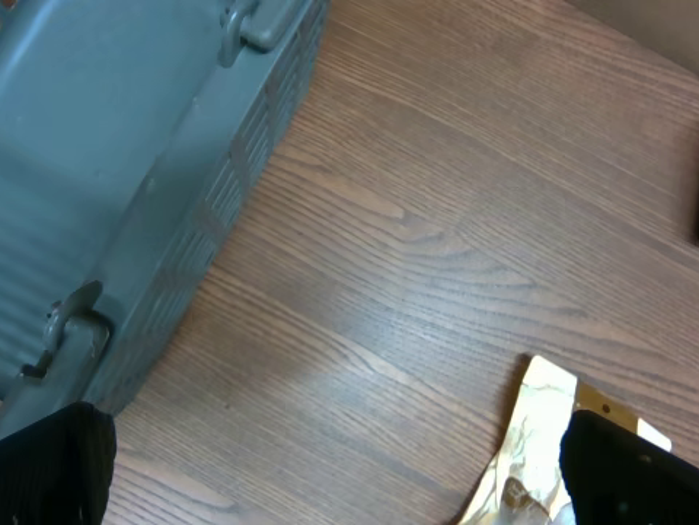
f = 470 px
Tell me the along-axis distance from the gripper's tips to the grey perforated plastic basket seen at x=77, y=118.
34.2 cm
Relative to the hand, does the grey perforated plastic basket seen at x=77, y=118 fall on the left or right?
left
